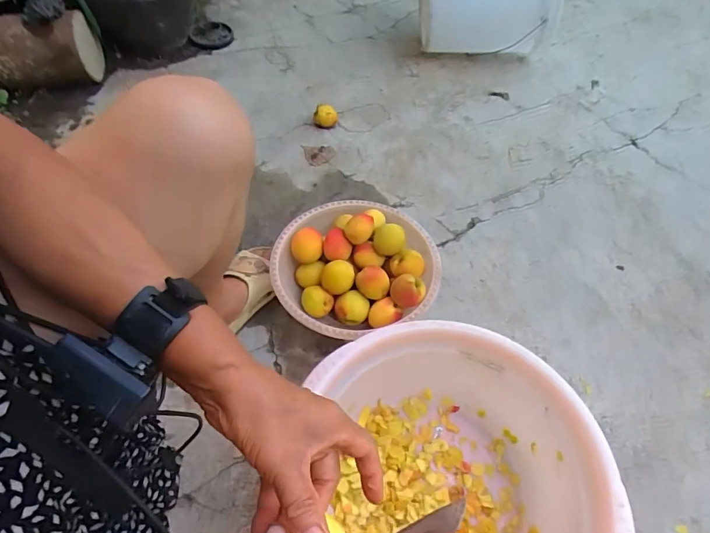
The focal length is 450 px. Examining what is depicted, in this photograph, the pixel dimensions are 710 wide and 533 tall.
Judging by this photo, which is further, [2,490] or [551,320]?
[551,320]

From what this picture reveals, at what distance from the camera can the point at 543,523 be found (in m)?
0.574

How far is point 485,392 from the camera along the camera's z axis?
0.652m

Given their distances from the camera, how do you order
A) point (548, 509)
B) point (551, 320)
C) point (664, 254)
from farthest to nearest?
point (664, 254)
point (551, 320)
point (548, 509)

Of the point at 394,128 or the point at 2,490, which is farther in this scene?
the point at 394,128

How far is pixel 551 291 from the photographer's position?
0.824m

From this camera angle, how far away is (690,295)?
835mm

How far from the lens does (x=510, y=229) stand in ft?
2.955

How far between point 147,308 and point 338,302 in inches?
18.07

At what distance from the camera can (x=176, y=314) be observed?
29.3cm

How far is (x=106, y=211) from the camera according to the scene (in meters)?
0.313

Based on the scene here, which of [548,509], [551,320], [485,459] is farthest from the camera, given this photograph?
[551,320]

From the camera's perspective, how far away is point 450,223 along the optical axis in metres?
0.908

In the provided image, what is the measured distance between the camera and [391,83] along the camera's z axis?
1.176m

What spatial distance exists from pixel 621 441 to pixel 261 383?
61.6cm

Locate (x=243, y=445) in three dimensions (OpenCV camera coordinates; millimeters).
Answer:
(-71, 114, 286)

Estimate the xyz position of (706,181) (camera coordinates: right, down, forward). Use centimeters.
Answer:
(78.5, -19.1, 100.5)

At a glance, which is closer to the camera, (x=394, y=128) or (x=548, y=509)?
(x=548, y=509)

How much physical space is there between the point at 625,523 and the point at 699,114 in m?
1.108

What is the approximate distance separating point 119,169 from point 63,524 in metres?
0.286

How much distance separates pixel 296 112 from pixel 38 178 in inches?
33.21

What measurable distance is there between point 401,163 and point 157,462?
75.1cm

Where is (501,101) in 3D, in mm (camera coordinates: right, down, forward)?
(375, -422, 1149)
